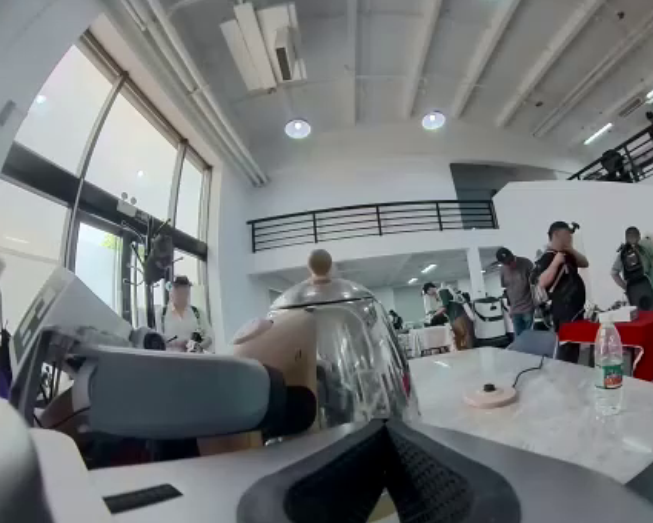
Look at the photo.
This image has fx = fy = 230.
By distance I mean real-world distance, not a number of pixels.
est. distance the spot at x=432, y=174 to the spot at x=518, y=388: 5.8 meters
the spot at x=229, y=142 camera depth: 4.9 meters
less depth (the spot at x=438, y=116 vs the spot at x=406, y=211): The spot at x=438, y=116
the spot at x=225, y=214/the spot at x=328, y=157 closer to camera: The spot at x=225, y=214
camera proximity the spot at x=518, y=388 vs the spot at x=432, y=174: The spot at x=518, y=388
